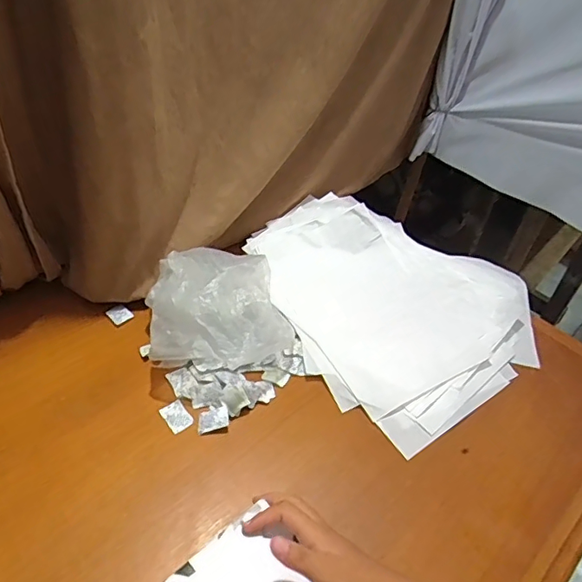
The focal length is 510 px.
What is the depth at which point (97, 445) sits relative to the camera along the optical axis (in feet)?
2.032

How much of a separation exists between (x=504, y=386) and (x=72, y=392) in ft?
1.925

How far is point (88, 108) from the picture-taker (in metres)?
0.560

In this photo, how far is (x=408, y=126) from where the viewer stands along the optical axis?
3.685ft

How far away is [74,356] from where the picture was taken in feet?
2.302

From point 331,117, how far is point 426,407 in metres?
0.504

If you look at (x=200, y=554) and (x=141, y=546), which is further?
(x=141, y=546)

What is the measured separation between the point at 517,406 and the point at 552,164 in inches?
20.21

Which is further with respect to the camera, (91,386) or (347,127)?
(347,127)

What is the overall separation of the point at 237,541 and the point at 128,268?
1.363 ft

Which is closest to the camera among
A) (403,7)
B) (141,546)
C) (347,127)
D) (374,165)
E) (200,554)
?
(200,554)

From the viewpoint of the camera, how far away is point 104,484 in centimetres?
59.1

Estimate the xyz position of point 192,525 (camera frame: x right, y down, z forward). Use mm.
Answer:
(-109, 259, 567)

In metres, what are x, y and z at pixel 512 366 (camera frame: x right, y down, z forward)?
(0.323, 0.111, 0.747)

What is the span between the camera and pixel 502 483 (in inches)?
24.97

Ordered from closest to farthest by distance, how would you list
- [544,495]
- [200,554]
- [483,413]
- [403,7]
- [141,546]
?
[200,554]
[141,546]
[544,495]
[483,413]
[403,7]

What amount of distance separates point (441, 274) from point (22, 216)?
0.618m

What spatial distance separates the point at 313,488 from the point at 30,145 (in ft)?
1.767

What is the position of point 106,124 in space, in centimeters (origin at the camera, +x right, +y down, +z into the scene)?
(-20.6, -18.6, 57.2)

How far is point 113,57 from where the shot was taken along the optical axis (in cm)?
53.6

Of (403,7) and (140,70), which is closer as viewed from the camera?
(140,70)

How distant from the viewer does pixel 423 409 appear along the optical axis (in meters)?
0.677

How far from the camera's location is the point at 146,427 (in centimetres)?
64.1
